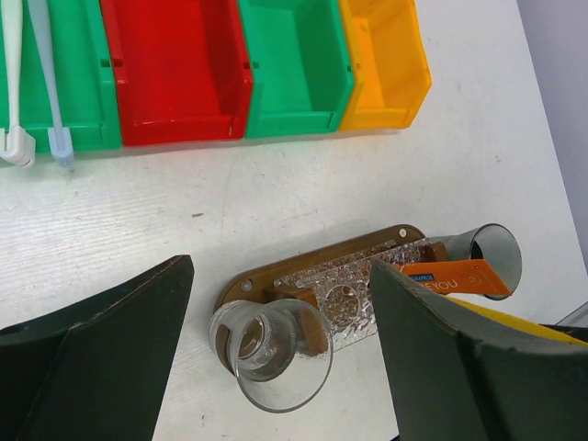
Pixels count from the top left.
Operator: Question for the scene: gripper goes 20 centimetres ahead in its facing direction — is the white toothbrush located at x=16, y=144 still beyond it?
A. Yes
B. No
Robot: B.
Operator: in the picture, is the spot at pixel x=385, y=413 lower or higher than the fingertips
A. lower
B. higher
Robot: A.
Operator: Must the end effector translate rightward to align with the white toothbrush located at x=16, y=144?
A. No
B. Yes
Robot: A.
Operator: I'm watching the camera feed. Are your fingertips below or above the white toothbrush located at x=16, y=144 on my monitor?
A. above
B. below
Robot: B.
